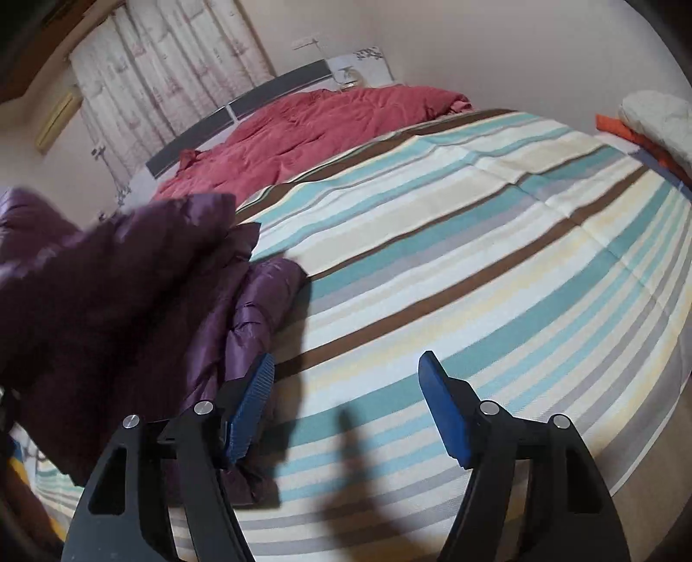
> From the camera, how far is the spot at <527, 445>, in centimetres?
I'd say 6 centimetres.
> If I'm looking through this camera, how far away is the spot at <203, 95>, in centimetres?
The spot at <203, 95> sits about 155 centimetres away.
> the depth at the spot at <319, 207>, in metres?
0.33 metres from the camera.
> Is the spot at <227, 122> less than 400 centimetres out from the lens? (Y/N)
Y
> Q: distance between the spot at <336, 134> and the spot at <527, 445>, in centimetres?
About 79 centimetres.
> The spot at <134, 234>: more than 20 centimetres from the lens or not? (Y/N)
N
